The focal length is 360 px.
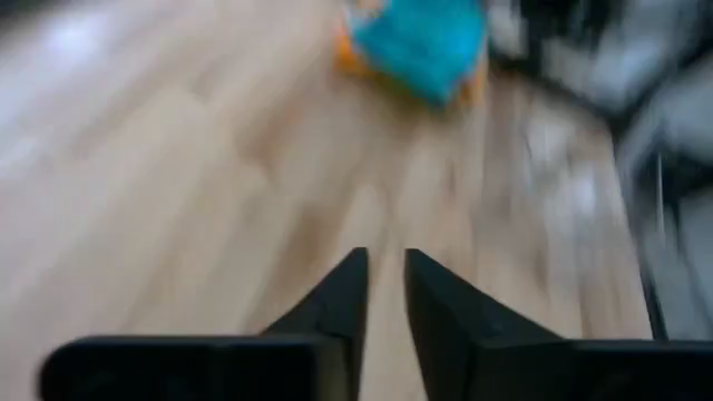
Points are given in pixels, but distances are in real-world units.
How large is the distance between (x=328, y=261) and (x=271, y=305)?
0.062 metres

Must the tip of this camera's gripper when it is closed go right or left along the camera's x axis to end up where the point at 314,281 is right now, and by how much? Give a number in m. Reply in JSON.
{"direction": "left", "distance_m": 0.047}

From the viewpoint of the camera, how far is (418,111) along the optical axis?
47.6cm

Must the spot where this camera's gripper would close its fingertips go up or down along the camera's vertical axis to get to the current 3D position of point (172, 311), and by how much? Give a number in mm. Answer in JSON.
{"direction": "down", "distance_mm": 57}

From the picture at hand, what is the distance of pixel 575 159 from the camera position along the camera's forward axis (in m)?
0.546

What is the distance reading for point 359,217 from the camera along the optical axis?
0.353m

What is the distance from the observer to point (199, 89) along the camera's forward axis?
372 millimetres

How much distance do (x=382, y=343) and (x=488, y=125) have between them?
14.14 inches

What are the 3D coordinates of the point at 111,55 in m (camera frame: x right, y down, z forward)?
(-0.247, -0.149, 0.358)

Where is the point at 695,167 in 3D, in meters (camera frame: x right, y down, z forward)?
(0.584, -0.063, 0.619)

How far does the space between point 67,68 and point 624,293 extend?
2.082 ft

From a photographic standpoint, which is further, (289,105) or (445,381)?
(289,105)

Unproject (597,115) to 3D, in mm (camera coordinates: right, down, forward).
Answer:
(408, -151, 610)

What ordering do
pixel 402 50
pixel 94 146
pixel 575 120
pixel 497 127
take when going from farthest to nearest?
pixel 575 120
pixel 497 127
pixel 402 50
pixel 94 146

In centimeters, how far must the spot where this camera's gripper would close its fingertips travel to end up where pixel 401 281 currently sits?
22.9

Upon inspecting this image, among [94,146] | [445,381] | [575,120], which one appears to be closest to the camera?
[445,381]

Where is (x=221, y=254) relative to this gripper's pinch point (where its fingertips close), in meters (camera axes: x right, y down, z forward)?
(-0.120, 0.022, 0.178)

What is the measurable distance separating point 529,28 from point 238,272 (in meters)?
0.558

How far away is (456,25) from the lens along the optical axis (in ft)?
1.489

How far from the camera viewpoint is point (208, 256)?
0.283 metres

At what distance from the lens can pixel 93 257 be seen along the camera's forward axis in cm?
25.5

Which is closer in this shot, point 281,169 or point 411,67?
point 281,169

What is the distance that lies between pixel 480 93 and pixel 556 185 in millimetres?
180

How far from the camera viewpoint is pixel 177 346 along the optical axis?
3.4 cm

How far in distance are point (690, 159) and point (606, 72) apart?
21.9cm

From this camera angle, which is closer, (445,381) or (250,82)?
(445,381)

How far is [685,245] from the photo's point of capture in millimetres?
519
